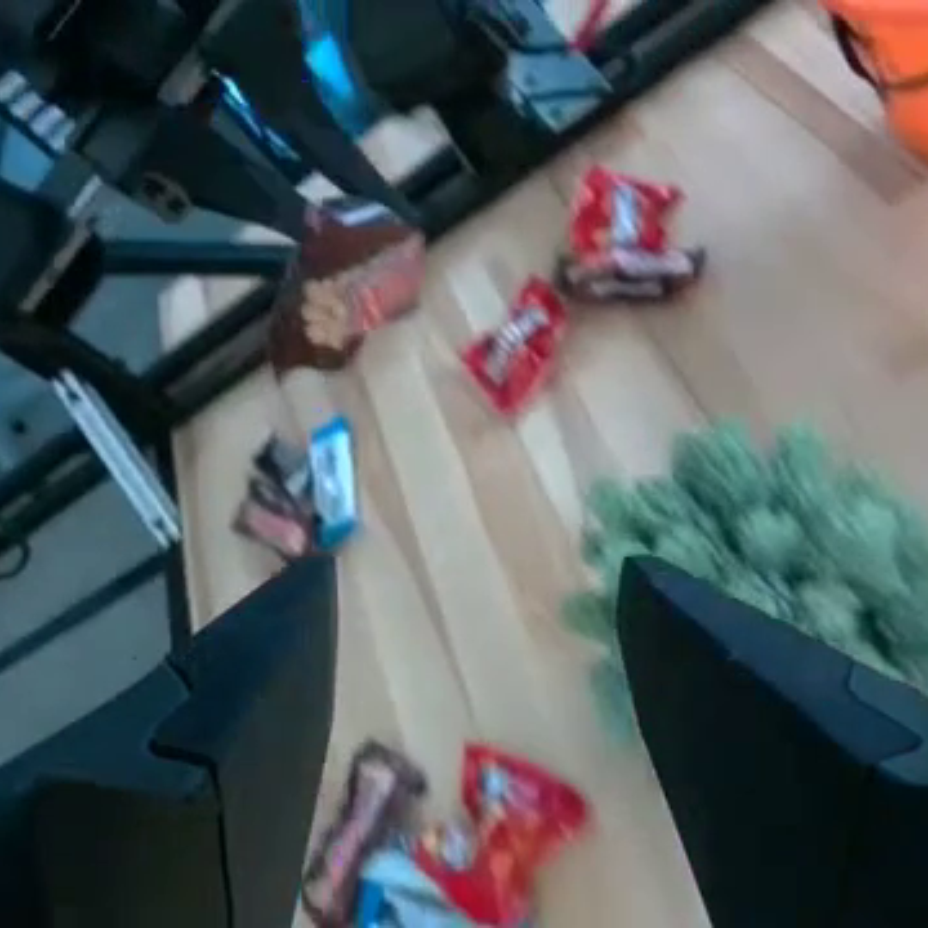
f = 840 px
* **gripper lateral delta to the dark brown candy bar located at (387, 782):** left by 2.9 centimetres
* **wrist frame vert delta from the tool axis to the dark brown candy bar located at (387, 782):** down by 25.8 centimetres
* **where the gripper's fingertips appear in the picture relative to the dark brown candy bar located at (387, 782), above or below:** above
